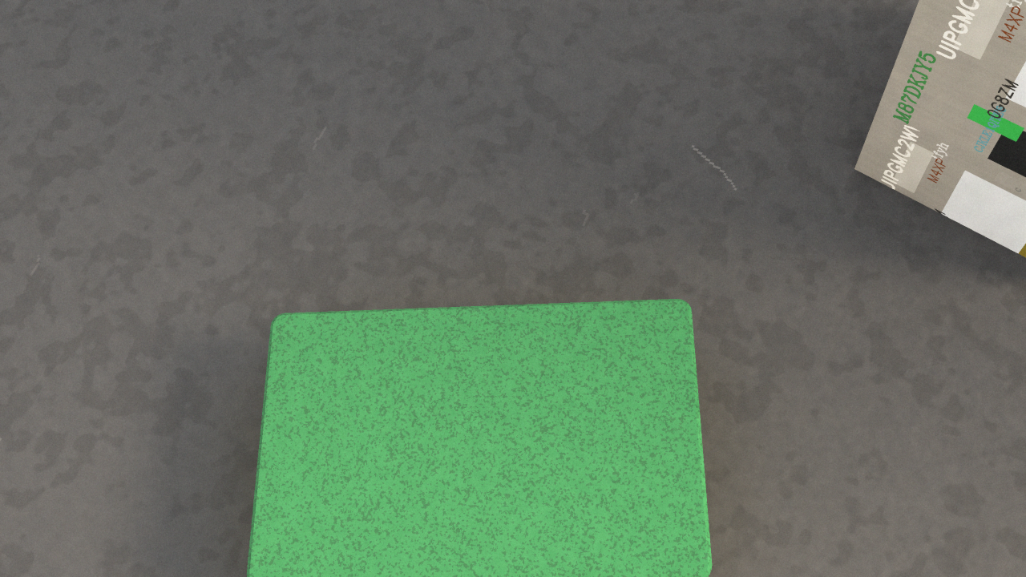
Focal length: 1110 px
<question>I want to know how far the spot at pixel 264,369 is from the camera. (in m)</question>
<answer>0.318 meters or so.</answer>
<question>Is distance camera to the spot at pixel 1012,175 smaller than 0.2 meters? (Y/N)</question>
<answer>N</answer>
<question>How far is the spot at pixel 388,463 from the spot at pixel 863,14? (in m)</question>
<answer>About 0.211 meters.</answer>
